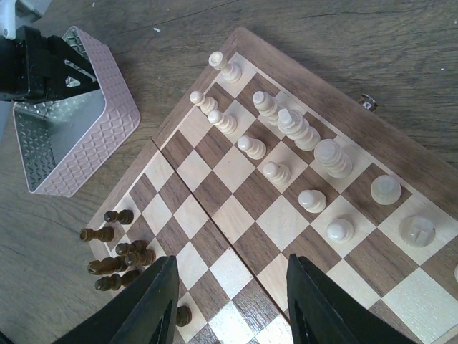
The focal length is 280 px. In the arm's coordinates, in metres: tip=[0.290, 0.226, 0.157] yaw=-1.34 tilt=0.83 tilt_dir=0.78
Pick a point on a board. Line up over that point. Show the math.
Board: pixel (199, 197)
Spot straight below the gripper: (316, 256)
Gap right in the image ≈ -0.100 m
Gap up in the image ≈ 0.048 m
Image right, in the arm's axes = (cos(yaw), sin(yaw)) = (cos(-1.34), sin(-1.34)) = (0.229, -0.973)
Image up, in the arm's axes = (-sin(yaw), cos(yaw)) = (0.973, 0.229)
Move = gap right · image right + gap up · image up = -0.100 · (0.229, -0.973) + 0.048 · (0.973, 0.229) = (0.024, 0.108) m
Target = tip + move = (0.290, 0.226) + (0.024, 0.108) = (0.314, 0.334) m
Length of the move = √(0.024² + 0.108²) = 0.111 m
Already lined up (within 0.02 m)? 0.111 ≥ 0.02, so no
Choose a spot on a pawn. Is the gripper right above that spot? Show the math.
Pawn: pixel (255, 148)
Spot straight below the gripper: (316, 256)
Gap right in the image ≈ -0.038 m
Gap up in the image ≈ 0.080 m
Image right, in the arm's axes = (cos(yaw), sin(yaw)) = (cos(-1.34), sin(-1.34)) = (0.229, -0.973)
Image up, in the arm's axes = (-sin(yaw), cos(yaw)) = (0.973, 0.229)
Move = gap right · image right + gap up · image up = -0.038 · (0.229, -0.973) + 0.080 · (0.973, 0.229) = (0.069, 0.055) m
Target = tip + move = (0.290, 0.226) + (0.069, 0.055) = (0.359, 0.281) m
Length of the move = √(0.069² + 0.055²) = 0.088 m
Lined up (within 0.02 m)? 0.088 ≥ 0.02, so no
